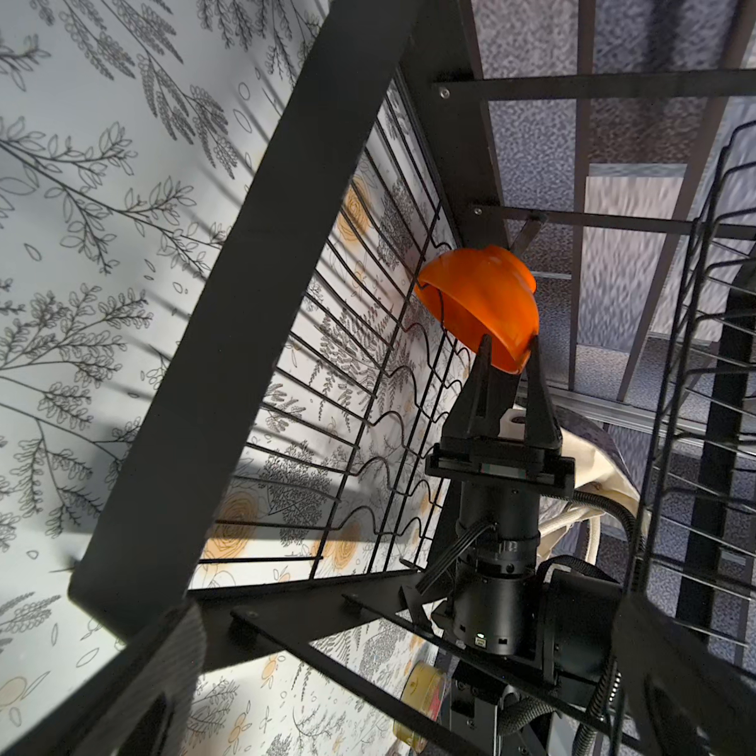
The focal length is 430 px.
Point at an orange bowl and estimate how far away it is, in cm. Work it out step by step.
Pixel: (476, 287)
Endpoints: (439, 257), (531, 336)
Apparent span = √((531 − 439)² + (336 − 257)²) = 121 px
True span ≈ 8.5 cm
Depth = focal length × true span ÷ apparent span = 430 × 8.5 ÷ 121 = 30.2 cm
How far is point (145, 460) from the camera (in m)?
0.147
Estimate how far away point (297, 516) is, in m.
0.289
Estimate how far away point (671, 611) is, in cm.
69.0
